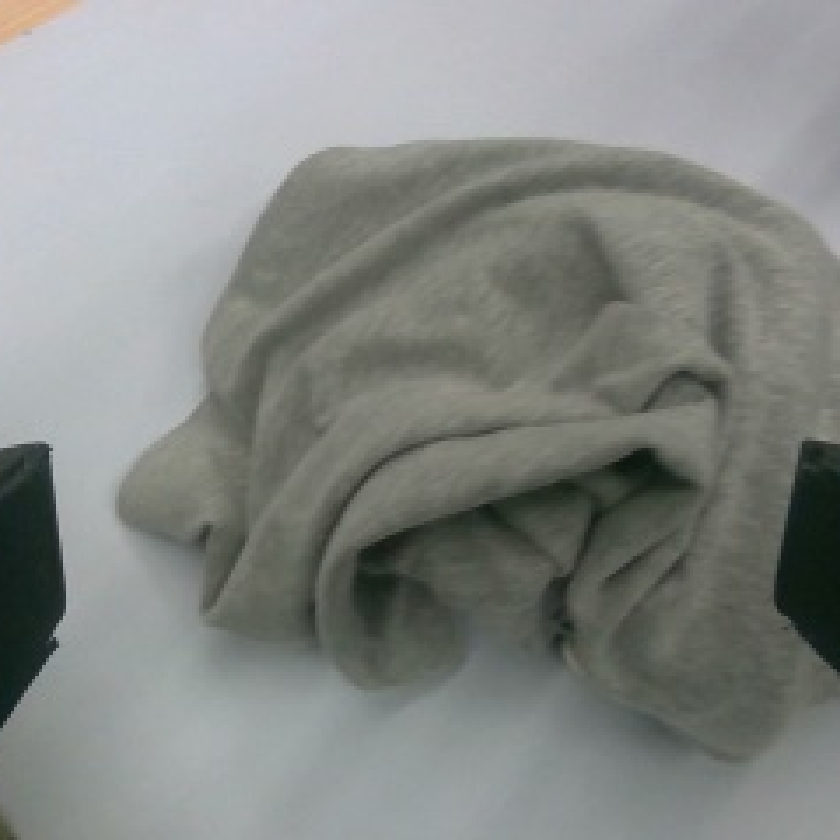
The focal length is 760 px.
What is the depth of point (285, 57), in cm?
37.3
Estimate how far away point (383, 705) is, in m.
0.230
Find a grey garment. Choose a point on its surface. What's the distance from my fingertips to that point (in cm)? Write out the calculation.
Where the fingertips would meet: pixel (418, 470), depth: about 11.4 cm
Grey garment: pixel (540, 341), depth: about 17.9 cm
Forward = object depth - fingertip depth = 17.9 - 11.4 = 6.5 cm
Right of the fingertips: about 3.4 cm
Down from the fingertips: about -2.6 cm
Total distance = sqrt(forward^2 + right^2 + down^2) = sqrt(6.5^2 + 3.4^2 + (-2.6)^2) = 7.8 cm
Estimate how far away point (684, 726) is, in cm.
17.9
